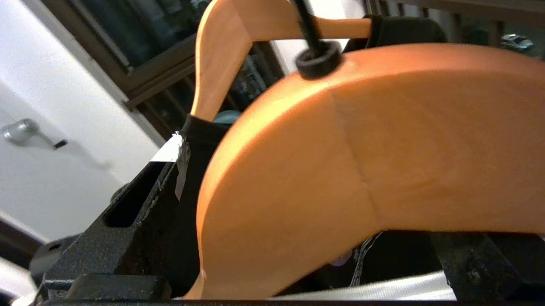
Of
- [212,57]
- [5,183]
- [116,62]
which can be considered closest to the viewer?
[212,57]

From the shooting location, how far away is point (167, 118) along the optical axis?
57.95 inches

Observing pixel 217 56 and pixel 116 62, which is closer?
pixel 217 56

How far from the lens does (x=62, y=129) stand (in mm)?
1308

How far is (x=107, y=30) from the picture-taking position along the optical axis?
127.1 cm

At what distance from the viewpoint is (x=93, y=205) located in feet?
4.247

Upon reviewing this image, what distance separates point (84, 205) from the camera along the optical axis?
1251 mm

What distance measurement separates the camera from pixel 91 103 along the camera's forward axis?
1.277 m

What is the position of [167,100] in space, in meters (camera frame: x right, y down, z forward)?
(-0.556, -0.300, 1.417)

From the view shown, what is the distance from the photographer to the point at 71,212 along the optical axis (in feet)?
3.851

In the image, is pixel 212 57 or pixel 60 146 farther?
pixel 60 146

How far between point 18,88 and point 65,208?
56.7 centimetres

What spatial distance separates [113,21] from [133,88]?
31.1cm

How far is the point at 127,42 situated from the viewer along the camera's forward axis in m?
1.308

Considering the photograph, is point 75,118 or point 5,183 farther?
point 75,118

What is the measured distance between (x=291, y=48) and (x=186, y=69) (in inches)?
20.35

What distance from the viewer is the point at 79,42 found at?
3.993 feet

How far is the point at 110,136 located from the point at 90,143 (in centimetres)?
10.3

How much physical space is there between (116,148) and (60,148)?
0.778ft

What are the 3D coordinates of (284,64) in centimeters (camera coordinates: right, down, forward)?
(5.3, -47.2, 138.8)

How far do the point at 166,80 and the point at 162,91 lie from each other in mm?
78

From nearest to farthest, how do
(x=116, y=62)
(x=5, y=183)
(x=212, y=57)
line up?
(x=212, y=57) < (x=5, y=183) < (x=116, y=62)

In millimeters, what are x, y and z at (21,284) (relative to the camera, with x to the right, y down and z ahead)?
(-991, 495, 1072)
